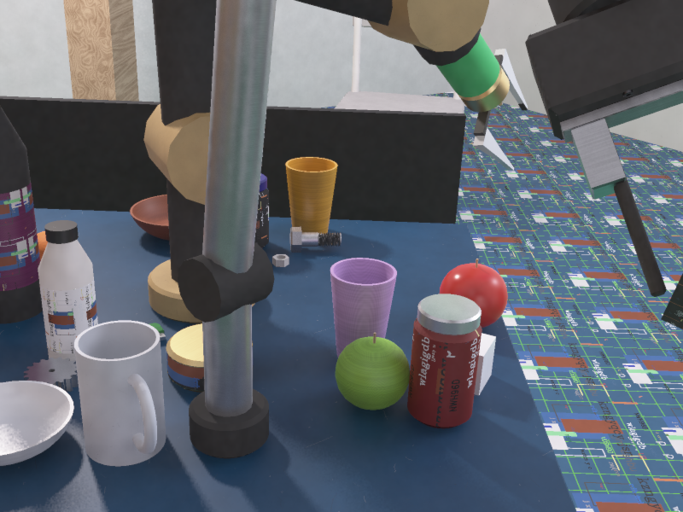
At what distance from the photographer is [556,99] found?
15.85 inches

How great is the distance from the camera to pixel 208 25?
0.801 m

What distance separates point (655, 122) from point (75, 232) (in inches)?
158.24

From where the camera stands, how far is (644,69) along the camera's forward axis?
39.1cm

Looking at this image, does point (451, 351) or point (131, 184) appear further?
point (131, 184)

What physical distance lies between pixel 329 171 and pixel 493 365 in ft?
1.300

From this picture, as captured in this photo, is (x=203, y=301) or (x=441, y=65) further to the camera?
(x=441, y=65)

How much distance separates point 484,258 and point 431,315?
2.090m

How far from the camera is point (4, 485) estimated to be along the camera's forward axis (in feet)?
2.098

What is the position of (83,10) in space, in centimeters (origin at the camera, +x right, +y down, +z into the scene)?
(-77.8, -74.0, 241.0)

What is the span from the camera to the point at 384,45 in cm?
489.1

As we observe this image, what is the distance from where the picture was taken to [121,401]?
64.3cm

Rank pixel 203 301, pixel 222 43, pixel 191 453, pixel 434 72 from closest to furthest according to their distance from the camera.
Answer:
1. pixel 222 43
2. pixel 203 301
3. pixel 191 453
4. pixel 434 72

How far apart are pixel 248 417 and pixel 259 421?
1.0cm

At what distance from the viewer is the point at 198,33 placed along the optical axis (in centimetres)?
79.8

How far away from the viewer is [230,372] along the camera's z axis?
66.1 centimetres

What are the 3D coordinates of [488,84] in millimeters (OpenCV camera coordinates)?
(172, -200, 933)
